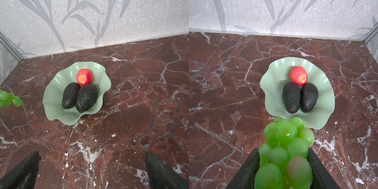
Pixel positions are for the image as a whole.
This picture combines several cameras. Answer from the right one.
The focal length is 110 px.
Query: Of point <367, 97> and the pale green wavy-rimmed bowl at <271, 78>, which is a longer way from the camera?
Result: Point <367, 97>
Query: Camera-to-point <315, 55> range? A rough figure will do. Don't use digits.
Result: Forty-nine centimetres
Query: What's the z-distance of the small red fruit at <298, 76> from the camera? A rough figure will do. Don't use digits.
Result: Thirty-three centimetres
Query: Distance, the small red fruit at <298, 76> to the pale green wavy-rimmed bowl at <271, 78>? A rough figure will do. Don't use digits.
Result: Nine centimetres
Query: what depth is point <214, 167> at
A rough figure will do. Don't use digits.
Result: Twenty-five centimetres
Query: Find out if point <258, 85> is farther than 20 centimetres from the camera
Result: Yes
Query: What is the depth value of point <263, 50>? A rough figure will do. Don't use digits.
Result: Forty-three centimetres
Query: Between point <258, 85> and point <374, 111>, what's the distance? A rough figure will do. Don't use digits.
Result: Forty-seven centimetres
